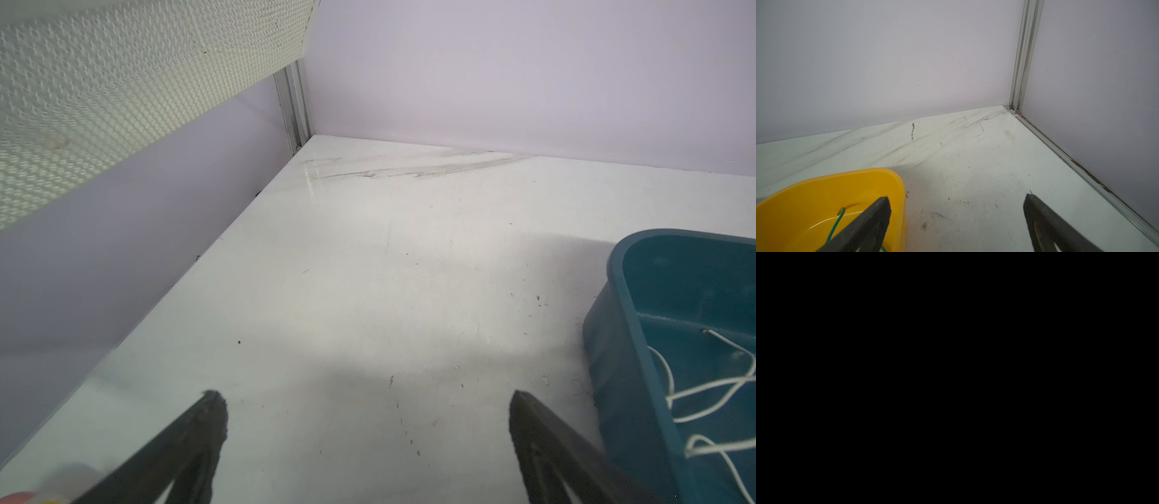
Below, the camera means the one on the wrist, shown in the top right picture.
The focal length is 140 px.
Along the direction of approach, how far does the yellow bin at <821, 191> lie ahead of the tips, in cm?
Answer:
6.0 centimeters.
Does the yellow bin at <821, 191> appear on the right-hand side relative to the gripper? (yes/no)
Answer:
No.
